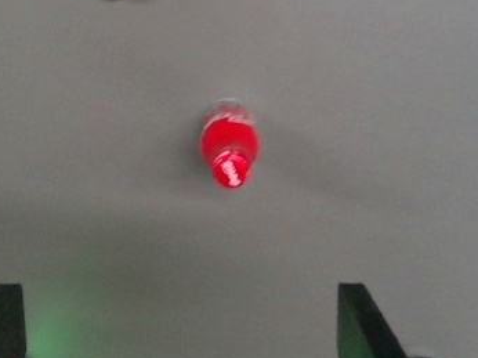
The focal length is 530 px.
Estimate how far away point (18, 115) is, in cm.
57.7
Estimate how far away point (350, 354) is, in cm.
13.1
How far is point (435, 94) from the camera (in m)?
0.57
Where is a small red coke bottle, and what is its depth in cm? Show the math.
Position in the image: (231, 145)
Endpoints: (201, 143), (257, 143)
Span in pixels = 257 - 201 = 56 px
Real span ≈ 4.8 cm
Distance from the camera = focal length × real span / span in pixels = 530 × 4.8 / 56 = 45.4 cm
